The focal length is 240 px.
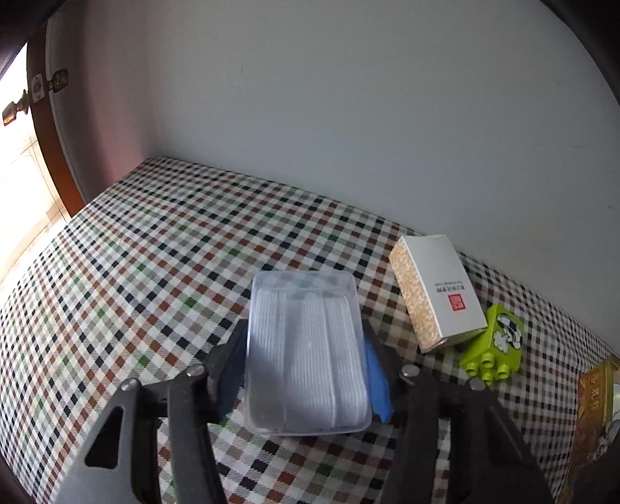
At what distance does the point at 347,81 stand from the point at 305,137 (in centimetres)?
5.6

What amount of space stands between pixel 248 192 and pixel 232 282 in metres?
0.097

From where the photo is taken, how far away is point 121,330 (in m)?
0.107

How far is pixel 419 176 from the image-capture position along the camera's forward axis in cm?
15.2

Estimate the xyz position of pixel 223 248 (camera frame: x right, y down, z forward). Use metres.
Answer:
(-0.054, -0.011, 0.155)

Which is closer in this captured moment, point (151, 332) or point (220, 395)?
point (220, 395)

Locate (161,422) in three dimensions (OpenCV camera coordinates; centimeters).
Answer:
(-6.7, 7.4, 7.9)

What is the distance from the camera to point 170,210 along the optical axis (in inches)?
7.12

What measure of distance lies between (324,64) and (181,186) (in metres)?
0.170

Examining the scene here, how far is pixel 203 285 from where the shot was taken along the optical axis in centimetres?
13.4

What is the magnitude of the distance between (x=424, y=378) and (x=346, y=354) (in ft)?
0.122

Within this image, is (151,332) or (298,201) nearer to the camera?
(151,332)

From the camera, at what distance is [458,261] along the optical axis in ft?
0.401

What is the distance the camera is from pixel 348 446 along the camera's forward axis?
82mm

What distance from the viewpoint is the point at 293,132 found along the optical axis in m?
0.167

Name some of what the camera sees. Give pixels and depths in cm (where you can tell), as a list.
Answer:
- wooden door (50, 155)
- checked tablecloth (155, 252): 14.9 cm
- green toy brick (496, 349): 8.9 cm
- open gold tin (597, 403)

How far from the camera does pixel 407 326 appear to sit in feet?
0.408

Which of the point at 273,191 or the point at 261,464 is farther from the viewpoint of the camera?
the point at 273,191
